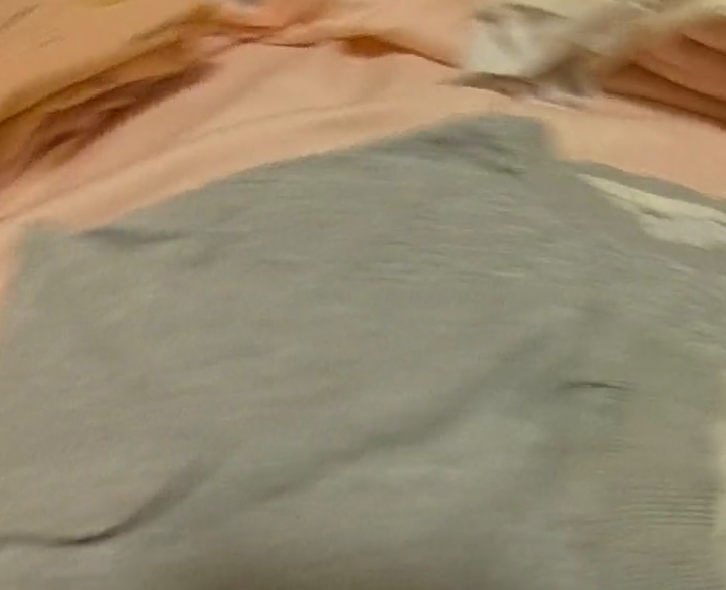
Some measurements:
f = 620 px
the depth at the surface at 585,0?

30.2 cm

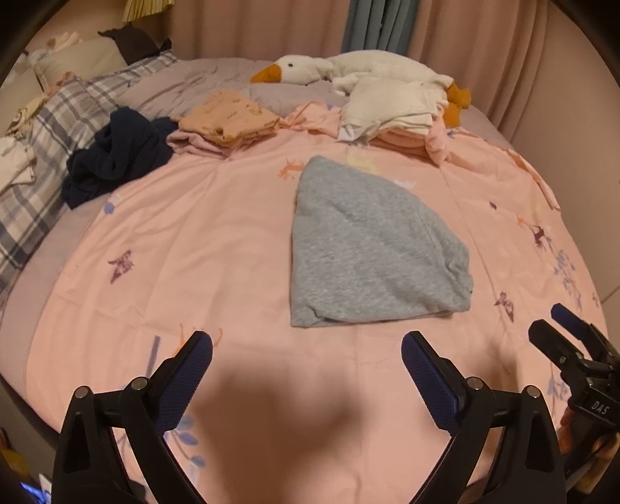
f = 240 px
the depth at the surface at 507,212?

45.0 cm

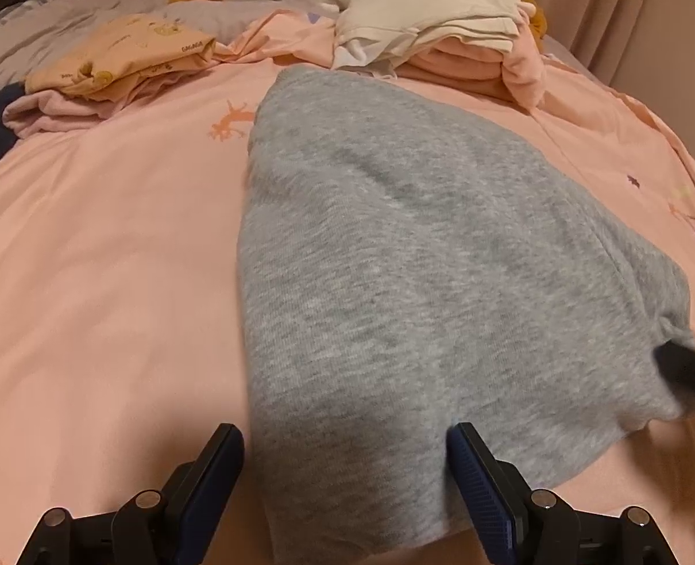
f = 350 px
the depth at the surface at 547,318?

12.8 cm

